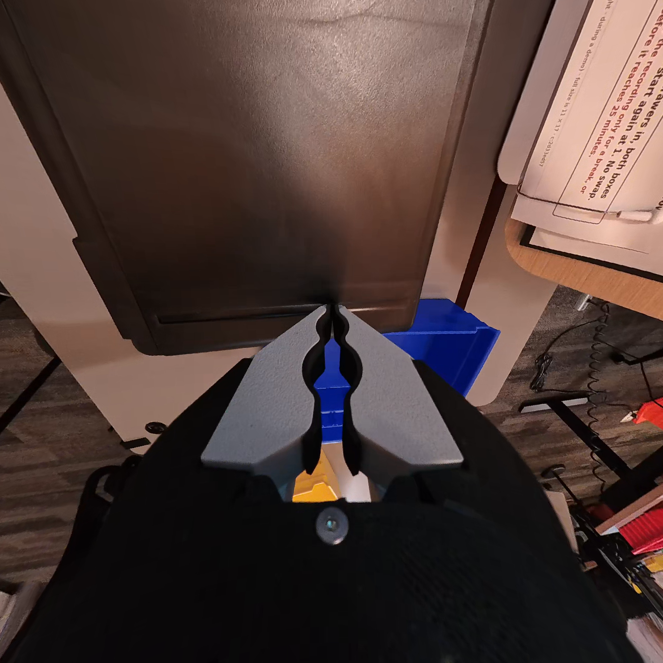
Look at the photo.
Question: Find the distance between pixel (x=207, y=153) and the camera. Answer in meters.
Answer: Estimated at 0.103 meters.

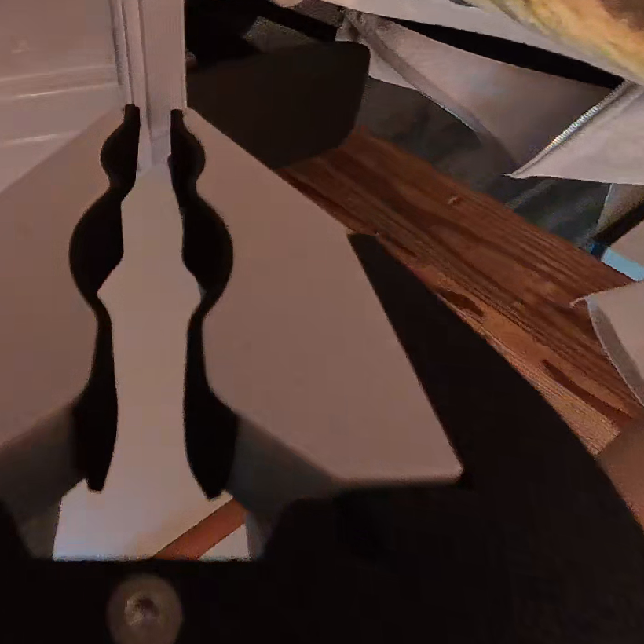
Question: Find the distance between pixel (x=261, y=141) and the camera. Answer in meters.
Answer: Estimated at 0.463 meters.

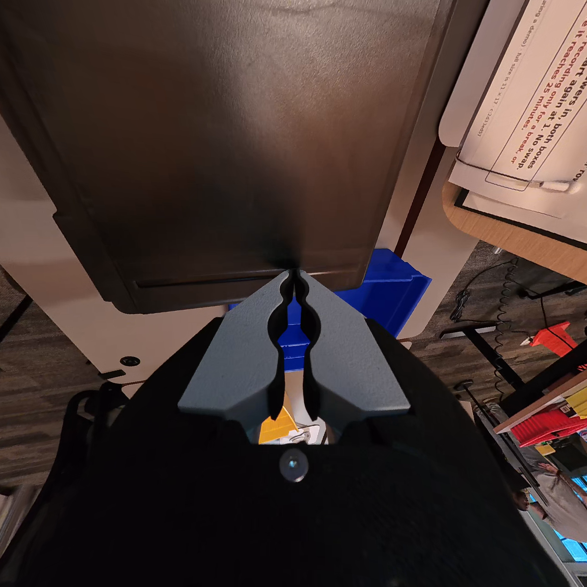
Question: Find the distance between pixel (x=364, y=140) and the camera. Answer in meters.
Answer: Estimated at 0.111 meters.

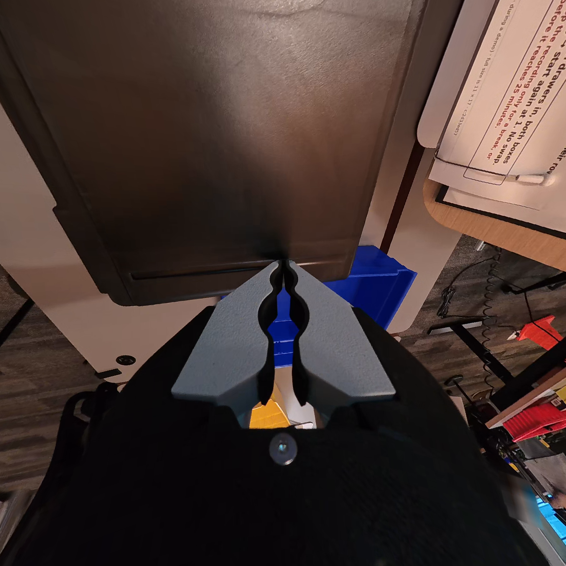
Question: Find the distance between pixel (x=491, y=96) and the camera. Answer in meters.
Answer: Estimated at 0.204 meters.

